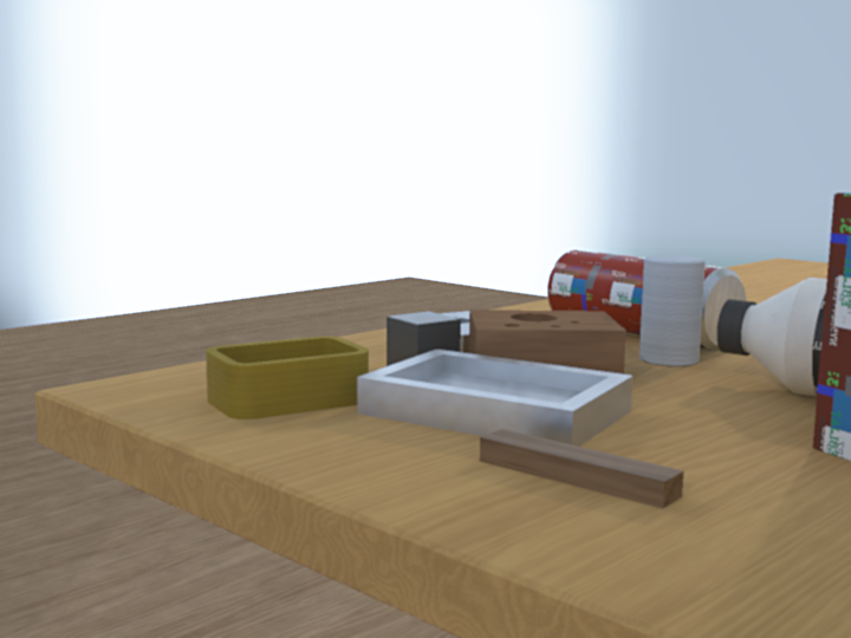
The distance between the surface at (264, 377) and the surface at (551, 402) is 136 millimetres.
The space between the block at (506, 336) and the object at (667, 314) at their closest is 24 millimetres.
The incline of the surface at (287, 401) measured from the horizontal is 90 deg.
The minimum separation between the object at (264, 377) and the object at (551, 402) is 8 millimetres.
